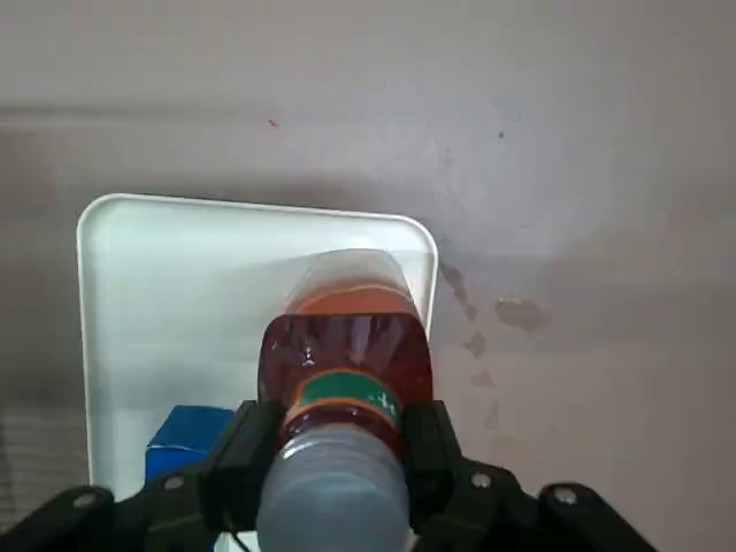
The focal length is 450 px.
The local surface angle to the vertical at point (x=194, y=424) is 1°.
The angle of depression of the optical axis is 78°.
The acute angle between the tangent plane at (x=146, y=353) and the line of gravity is 90°.
